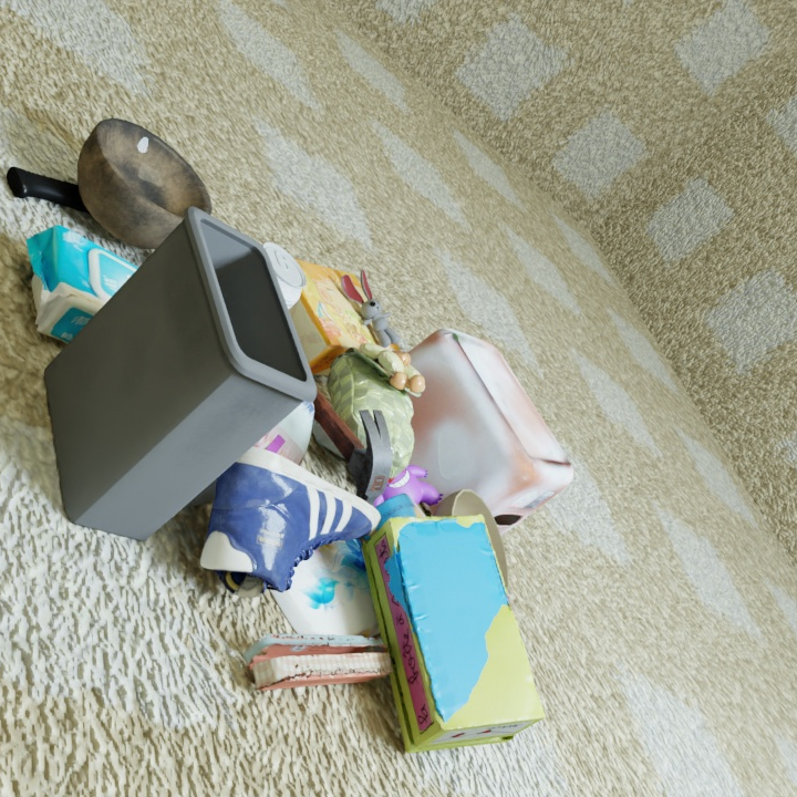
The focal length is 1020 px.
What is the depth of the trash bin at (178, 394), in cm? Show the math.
Edge pixels: (275, 278), (62, 510)
Physical size parallel to the image plane ≈ 26.9 cm
Size in pixels = √((275 - 62)² + (510 - 278)²) = 315 px
Distance = focal length · physical size / size in pixels = 1020 · 26.9 / 315 = 87.1 cm
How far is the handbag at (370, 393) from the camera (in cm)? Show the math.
Edge pixels: (333, 362), (411, 459)
Physical size parallel to the image plane ≈ 14.9 cm
Size in pixels = √((411 - 333)² + (459 - 362)²) = 124 px
Distance = focal length · physical size / size in pixels = 1020 · 14.9 / 124 = 122.6 cm
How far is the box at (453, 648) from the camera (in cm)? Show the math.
Edge pixels: (425, 516), (474, 744)
Physical size parallel to the image plane ≈ 23.4 cm
Size in pixels = √((474 - 425)² + (744 - 516)²) = 233 px
Distance = focal length · physical size / size in pixels = 1020 · 23.4 / 233 = 102.4 cm
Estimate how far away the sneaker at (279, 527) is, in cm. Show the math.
Edge pixels: (234, 464), (368, 534)
Physical size parallel to the image plane ≈ 14.2 cm
Size in pixels = √((368 - 234)² + (534 - 464)²) = 151 px
Distance = focal length · physical size / size in pixels = 1020 · 14.2 / 151 = 95.9 cm
